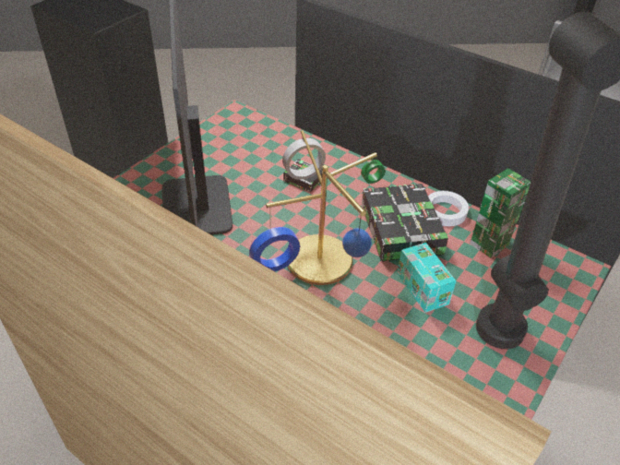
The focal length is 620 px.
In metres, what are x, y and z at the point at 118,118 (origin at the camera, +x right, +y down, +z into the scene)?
(-0.758, -0.451, 2.425)

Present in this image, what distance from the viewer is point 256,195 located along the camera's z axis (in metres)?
1.60

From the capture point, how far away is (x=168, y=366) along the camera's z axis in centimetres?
99.3

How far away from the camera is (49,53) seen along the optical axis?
7.925ft

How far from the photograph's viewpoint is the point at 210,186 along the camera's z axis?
1.60 meters

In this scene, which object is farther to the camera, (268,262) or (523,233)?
(268,262)

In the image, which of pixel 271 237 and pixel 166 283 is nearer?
pixel 166 283

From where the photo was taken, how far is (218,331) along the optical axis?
2.644ft

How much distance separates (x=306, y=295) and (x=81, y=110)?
215.8cm

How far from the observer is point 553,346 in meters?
1.29

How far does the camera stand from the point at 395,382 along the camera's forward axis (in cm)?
62.3

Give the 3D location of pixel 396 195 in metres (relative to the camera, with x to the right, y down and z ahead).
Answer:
(0.213, -0.093, 1.530)

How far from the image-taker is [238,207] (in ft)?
5.14

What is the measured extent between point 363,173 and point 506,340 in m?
0.45

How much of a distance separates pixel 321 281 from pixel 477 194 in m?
0.84

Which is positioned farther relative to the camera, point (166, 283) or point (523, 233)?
point (523, 233)

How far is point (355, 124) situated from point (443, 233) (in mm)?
813
